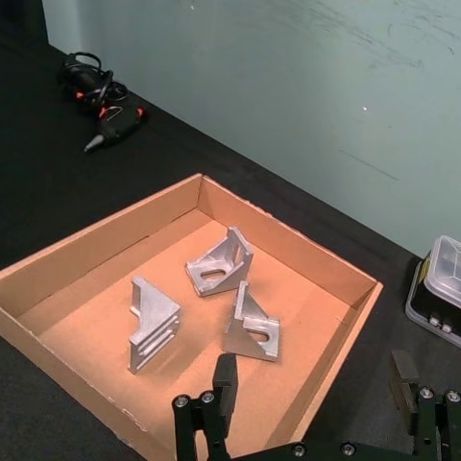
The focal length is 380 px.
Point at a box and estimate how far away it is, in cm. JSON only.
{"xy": [58, 304], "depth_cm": 26.0}
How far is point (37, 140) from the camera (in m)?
0.390
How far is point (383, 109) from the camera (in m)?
0.638
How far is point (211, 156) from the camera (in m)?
0.467
